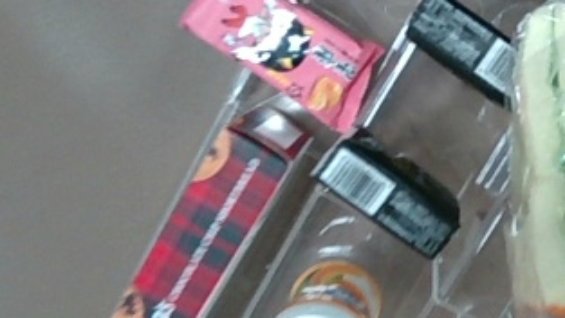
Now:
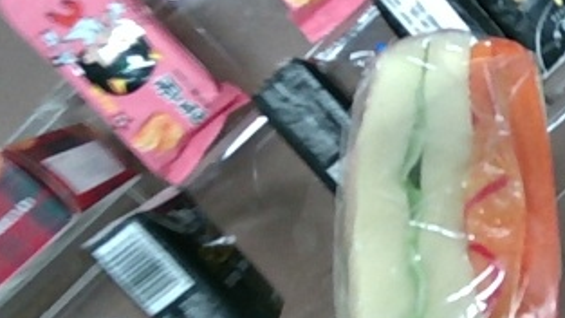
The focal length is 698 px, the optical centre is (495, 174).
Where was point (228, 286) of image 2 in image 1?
[419, 184]
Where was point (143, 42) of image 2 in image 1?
[296, 23]
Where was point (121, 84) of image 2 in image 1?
[288, 61]
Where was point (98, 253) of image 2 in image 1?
[323, 178]
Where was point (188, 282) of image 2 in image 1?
[392, 184]
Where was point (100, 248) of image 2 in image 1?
[323, 173]
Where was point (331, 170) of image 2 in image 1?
[478, 71]
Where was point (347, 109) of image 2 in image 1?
[477, 21]
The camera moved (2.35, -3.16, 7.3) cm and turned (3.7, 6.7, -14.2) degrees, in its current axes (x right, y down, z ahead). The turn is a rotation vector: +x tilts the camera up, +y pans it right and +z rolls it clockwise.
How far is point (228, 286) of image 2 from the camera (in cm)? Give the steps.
In image 1: (419, 184)
Lens distortion: small
Corrected for the turn = (419, 184) rotated by (-3.7, -6.7, 14.2) degrees = (330, 200)
Shift in x = 330 - 228 = 102 px
Pixels from centre = 330 - 495 = -165 px
Depth = (focal length × move right - pixels from centre × move ahead) / shift = (698 × 2.35 - (-165) × 7.3) / 102 = (1640.3 - (-1204.5)) / 102 = 2844.8 / 102 = 27.9 cm
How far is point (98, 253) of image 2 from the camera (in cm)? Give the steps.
In image 1: (323, 178)
Lens distortion: small
Corrected for the turn = (323, 178) rotated by (-3.7, -6.7, 14.2) degrees = (233, 169)
Shift in x = 233 - 98 = 135 px
Pixels from centre = 233 - 495 = -262 px
Depth = (focal length × move right - pixels from centre × move ahead) / shift = (698 × 2.35 - (-262) × 7.3) / 135 = (1640.3 - (-1912.6)) / 135 = 3552.9 / 135 = 26.3 cm
